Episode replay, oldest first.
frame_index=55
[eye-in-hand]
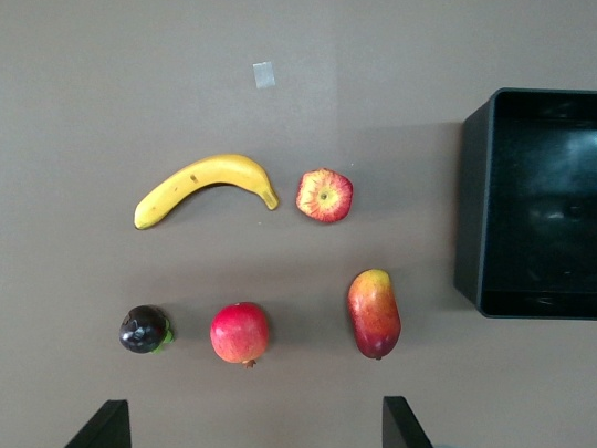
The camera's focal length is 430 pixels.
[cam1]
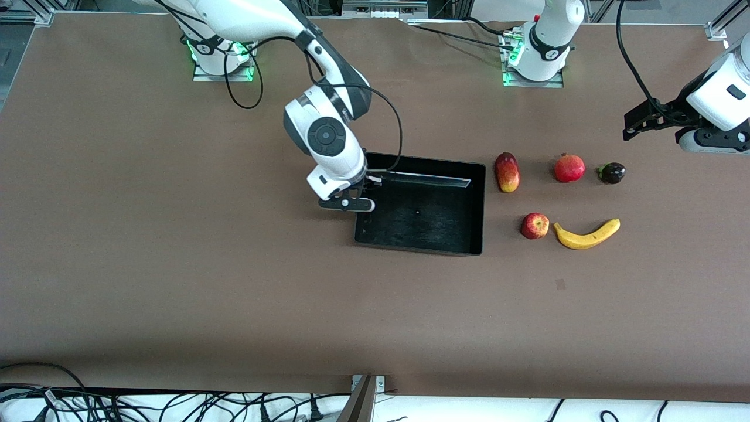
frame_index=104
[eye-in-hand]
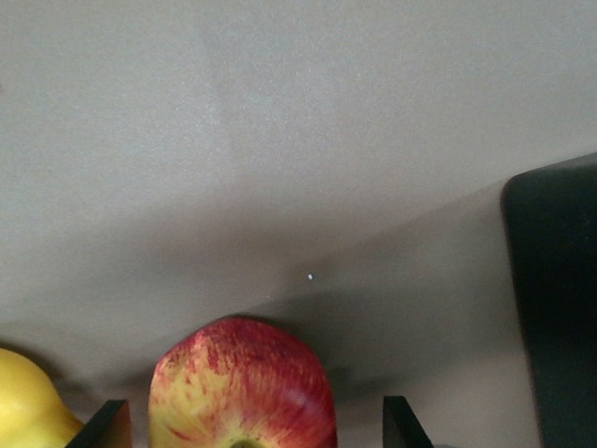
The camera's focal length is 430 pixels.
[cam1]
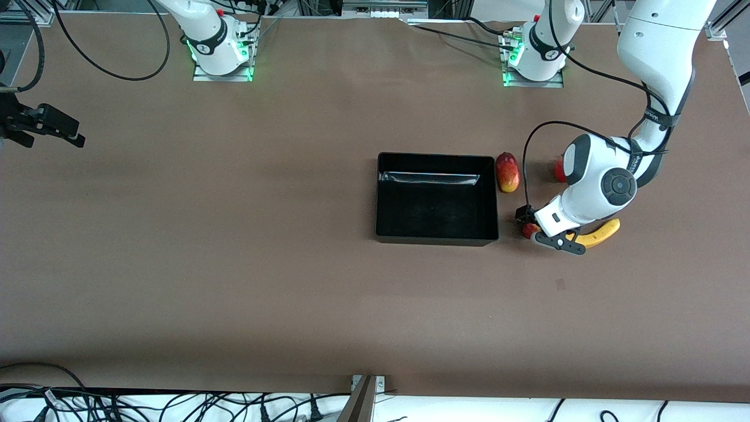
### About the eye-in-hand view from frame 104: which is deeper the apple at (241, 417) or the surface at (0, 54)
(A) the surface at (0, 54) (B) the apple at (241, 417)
(A)

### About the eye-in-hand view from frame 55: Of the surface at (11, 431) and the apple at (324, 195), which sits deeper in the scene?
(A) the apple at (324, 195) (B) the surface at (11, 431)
(B)

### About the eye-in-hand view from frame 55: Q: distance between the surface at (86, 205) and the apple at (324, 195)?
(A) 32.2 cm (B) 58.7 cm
(A)

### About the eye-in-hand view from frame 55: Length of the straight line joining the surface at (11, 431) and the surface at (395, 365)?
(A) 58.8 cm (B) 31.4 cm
(A)

